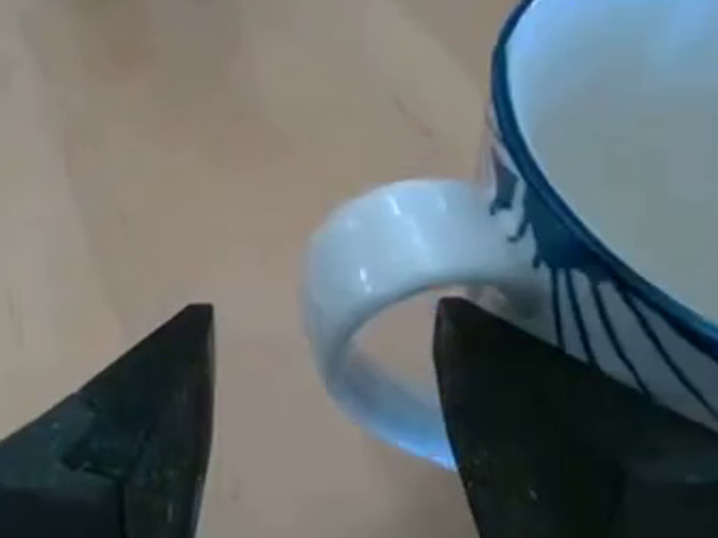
Report the depth value at point (320,22). (Unit: centimetres)
27.1 centimeters
How far back is point (275,459) relative to point (714,378), as seen by the camera? (Unit: centimetres)
9.7 centimeters
What's the distance to point (288,406) from the camera position? (Unit: centimetres)
17.9 centimeters
How far off is point (571,251) from whoever took this picture? (Unit: centimetres)
8.2 centimeters
distance camera point (393,140)
(Unit: centimetres)
23.3 centimeters
How far off is point (571,251) from point (320,22)? (Unit: centimetres)
21.5 centimeters
Need depth of point (256,307) from the camera. (Unit: centimetres)
19.5 centimeters
